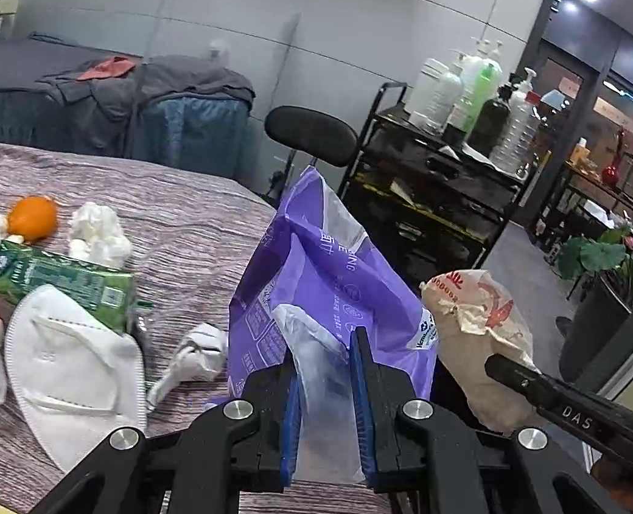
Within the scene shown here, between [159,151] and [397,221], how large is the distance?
0.579 m

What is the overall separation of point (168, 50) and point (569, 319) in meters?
3.047

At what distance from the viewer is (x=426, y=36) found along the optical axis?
0.984 meters

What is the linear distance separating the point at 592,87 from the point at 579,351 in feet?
10.607

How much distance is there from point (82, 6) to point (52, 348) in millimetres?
2134

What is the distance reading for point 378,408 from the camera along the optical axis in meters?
0.080

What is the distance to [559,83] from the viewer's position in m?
3.209

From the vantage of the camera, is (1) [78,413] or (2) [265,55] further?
(2) [265,55]

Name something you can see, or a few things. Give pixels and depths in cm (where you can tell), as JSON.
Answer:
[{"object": "green carton", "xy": [61, 275], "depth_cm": 21.8}, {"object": "white face mask", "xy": [73, 372], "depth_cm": 19.2}, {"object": "purple plastic bag", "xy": [323, 281]}, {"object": "bed", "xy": [183, 177], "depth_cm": 44.3}]

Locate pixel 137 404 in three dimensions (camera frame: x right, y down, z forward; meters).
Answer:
(-0.116, 0.096, 0.209)

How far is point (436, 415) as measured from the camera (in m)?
0.074

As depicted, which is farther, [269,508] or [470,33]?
[470,33]

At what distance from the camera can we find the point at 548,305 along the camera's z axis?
240.5 centimetres

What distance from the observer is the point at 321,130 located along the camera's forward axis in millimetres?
1034

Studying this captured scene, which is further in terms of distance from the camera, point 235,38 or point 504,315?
point 235,38

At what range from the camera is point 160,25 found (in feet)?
4.188

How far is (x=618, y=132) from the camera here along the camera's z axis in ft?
9.972

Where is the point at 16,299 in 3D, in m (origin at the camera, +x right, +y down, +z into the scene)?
(-0.212, 0.032, 0.200)
